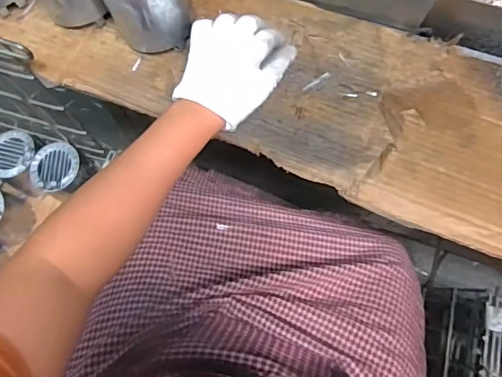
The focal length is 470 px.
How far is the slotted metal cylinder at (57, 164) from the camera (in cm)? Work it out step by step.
Edge pixels: (28, 167), (80, 167)
Real size ≈ 8.7 cm
Size in pixels = 80 - 28 = 52 px
Distance = focal length · real size / size in pixels = 470 · 8.7 / 52 = 78.6 cm
